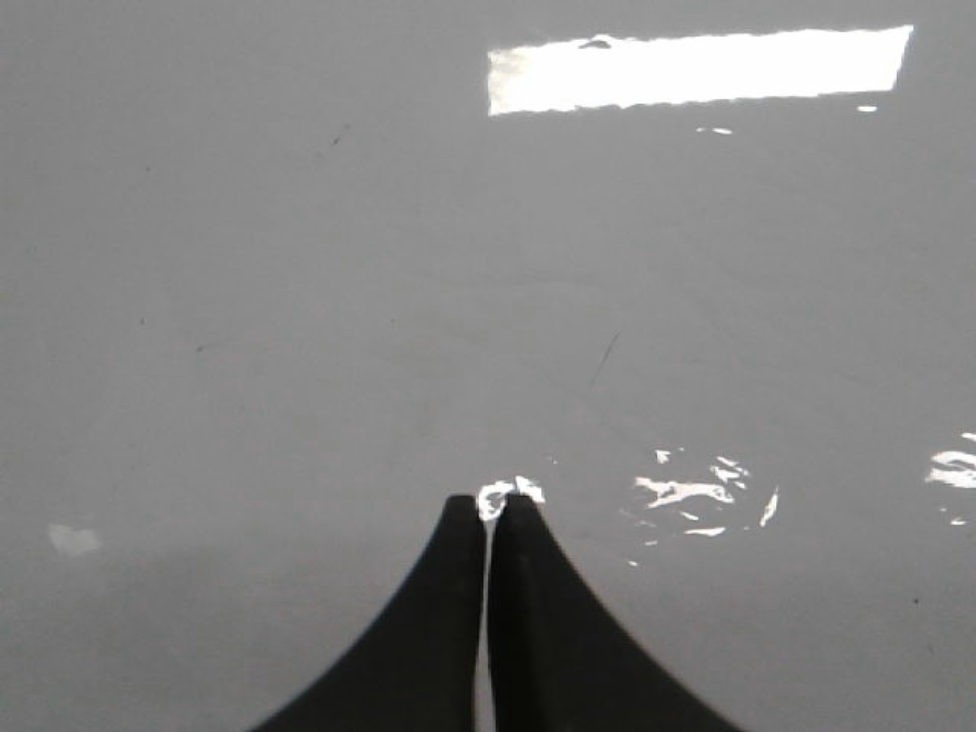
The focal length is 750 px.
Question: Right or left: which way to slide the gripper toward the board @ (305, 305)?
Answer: Hmm, left.

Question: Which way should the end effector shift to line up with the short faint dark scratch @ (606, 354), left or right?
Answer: Right for the short faint dark scratch @ (606, 354).

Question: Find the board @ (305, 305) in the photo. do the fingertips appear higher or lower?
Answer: In the photo, the fingertips appear lower than the board @ (305, 305).

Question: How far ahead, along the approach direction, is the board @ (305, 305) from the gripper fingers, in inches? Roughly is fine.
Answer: Looks like 5 inches.

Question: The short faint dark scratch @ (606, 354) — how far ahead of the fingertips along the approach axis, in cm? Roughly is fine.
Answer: It's 11 centimeters.

